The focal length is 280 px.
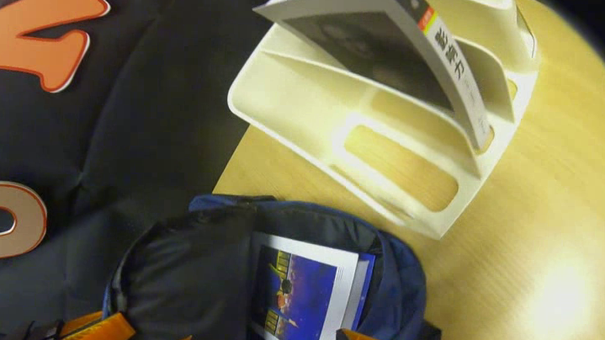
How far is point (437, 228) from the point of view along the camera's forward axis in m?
0.280

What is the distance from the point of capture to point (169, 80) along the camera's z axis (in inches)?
15.85

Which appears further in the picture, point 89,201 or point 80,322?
point 89,201

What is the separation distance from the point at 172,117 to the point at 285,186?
249 millimetres

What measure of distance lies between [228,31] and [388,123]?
1.061 feet

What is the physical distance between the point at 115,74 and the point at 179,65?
0.110 meters

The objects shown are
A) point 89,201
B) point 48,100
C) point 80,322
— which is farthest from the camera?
point 89,201

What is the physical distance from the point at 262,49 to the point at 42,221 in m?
0.512

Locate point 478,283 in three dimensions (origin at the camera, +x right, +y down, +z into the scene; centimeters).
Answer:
(21.6, 12.9, 24.3)

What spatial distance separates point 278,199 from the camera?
1.502ft

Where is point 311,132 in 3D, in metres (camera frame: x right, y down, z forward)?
(0.013, -0.057, 0.361)

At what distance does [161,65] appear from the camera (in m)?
0.378

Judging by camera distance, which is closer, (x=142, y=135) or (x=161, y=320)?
(x=161, y=320)

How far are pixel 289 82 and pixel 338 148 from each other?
5.12 inches

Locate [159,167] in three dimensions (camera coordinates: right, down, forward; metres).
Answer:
(-0.277, -0.015, 0.480)

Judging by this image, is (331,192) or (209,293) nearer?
(209,293)

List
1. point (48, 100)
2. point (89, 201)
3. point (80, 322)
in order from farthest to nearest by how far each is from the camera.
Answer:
point (89, 201), point (48, 100), point (80, 322)

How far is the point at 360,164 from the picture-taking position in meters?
0.365

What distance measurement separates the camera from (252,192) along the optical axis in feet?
1.660

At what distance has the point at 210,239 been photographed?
0.216 meters

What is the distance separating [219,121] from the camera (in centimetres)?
51.8

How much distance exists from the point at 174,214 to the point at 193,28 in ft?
1.439

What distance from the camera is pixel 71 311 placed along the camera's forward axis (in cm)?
37.9
